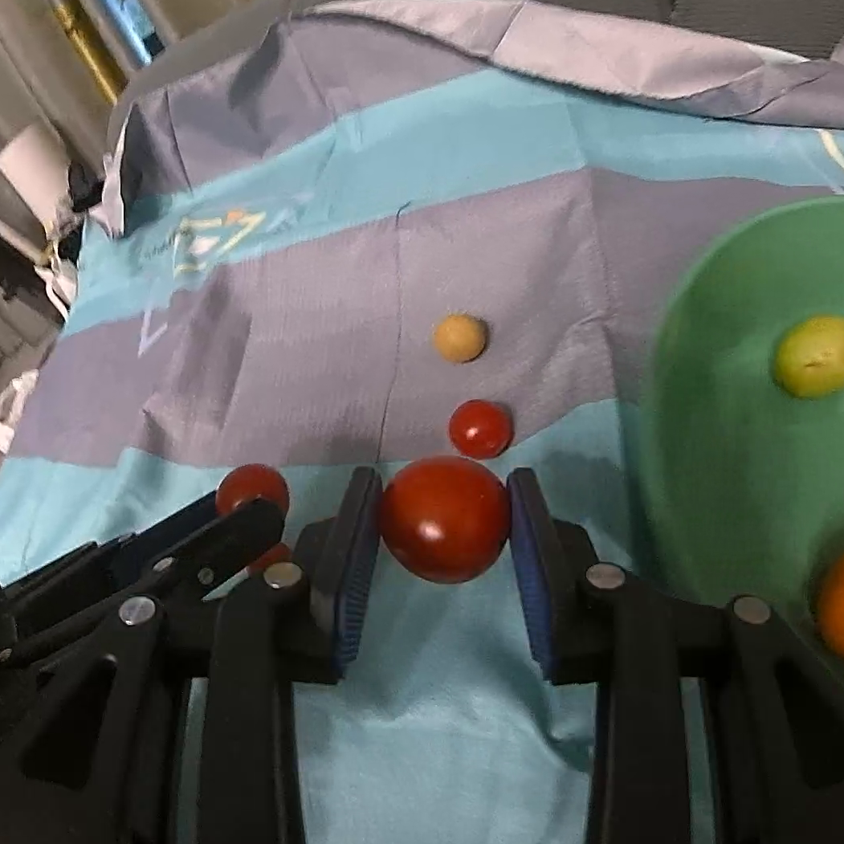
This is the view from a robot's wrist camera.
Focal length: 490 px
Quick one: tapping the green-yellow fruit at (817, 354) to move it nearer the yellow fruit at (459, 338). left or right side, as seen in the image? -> Right
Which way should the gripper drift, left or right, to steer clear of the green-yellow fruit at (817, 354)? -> Left
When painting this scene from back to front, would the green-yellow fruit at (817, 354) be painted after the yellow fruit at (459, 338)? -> Yes
